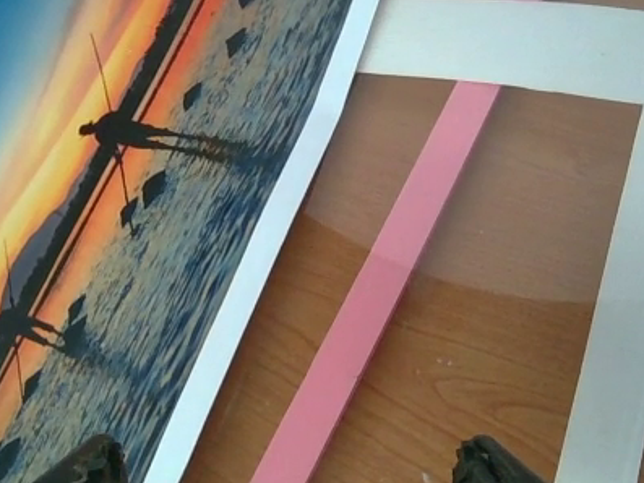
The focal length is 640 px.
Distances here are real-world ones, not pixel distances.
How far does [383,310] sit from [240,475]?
9.2cm

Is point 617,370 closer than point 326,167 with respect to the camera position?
Yes

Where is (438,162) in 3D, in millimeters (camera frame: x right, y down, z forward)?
(52, -35, 289)

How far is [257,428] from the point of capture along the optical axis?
272 millimetres

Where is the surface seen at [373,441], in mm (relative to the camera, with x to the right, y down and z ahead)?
(21, 82, 262)

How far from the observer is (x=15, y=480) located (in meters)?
0.28

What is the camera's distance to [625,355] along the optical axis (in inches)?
9.47

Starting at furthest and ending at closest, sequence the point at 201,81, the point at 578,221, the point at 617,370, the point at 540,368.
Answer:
the point at 201,81 > the point at 578,221 > the point at 540,368 > the point at 617,370

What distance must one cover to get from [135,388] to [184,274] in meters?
0.06

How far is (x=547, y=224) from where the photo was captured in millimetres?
288

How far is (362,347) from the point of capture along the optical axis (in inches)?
10.21

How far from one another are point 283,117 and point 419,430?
16.7 centimetres

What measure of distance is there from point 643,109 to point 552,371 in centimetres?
12.0

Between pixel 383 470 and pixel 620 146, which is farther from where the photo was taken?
pixel 620 146

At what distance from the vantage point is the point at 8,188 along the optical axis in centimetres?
34.2

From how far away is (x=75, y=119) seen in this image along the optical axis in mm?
353

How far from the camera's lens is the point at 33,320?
30.8 cm

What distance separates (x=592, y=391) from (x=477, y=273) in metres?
0.07

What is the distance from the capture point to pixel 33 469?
27.7cm

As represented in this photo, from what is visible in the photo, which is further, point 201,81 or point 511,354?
point 201,81

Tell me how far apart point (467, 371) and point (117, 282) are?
170 millimetres

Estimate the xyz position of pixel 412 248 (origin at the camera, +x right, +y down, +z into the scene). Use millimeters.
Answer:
(38, 3, 274)

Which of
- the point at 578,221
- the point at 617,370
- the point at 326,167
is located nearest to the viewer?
the point at 617,370
